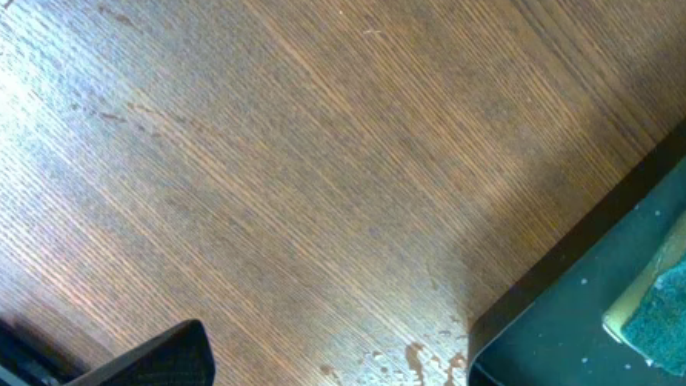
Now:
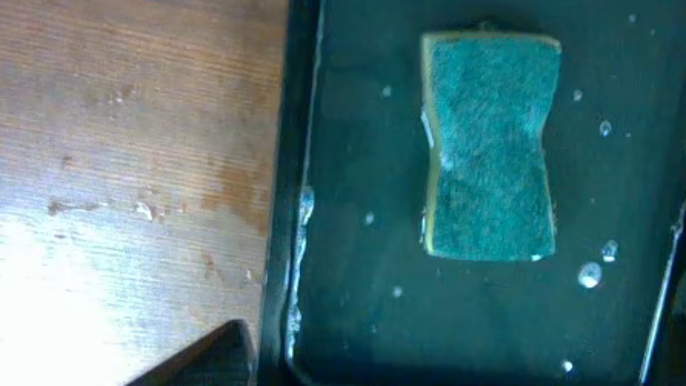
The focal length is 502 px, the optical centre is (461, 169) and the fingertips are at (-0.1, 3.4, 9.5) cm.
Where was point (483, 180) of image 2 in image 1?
[681, 312]
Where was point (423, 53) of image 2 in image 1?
out of view
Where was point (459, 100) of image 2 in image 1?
out of view
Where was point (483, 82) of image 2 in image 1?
out of view
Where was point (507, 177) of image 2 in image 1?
out of view
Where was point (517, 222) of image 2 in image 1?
[679, 346]
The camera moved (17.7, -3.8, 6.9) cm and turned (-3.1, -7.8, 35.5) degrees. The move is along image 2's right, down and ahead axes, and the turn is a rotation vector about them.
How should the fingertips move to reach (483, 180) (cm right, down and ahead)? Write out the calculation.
Same point in image 1: (681, 312)
Lens distortion: small
With the camera's turn undone = (681, 312) rotated by (3.1, 7.8, -35.5) degrees = (801, 109)
Disparity in x = 801 - 483 = 318 px
Pixels from centre = 801 - 461 = 340 px
Depth = (focal length · move right - pixels from centre · move ahead) / disparity = (502 · 17.7 - 340 · 6.9) / 318 = (8885.4 - 2346) / 318 = 6539.4 / 318 = 20.6 cm
Right of the camera = (x - centre x) · depth / focal length = (483 - 461) · 20.6 / 502 = 0.9 cm
Down from the camera = (y - centre y) · depth / focal length = (180 - 169) · 20.6 / 502 = 0.5 cm
From the fingertips = (right, down, depth) - fingertips = (0.9, 0.5, 20.6) - (-0.1, 3.4, 9.5) = (1.0, -2.9, 11.1) cm
Between the fingers? no
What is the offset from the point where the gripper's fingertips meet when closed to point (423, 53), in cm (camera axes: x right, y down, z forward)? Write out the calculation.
Same point in image 1: out of view, so can't triangulate
Depth by eye ≈ 20.5 cm
Right of the camera = (x - centre x) · depth / focal length = (423 - 461) · 20.5 / 502 = -1.6 cm
Down from the camera = (y - centre y) · depth / focal length = (53 - 169) · 20.5 / 502 = -4.7 cm
From the fingertips = (right, down, depth) - fingertips = (-1.6, -4.7, 20.5) - (-0.1, 3.4, 9.5) = (-1.5, -8.1, 11.0) cm
Between the fingers? no
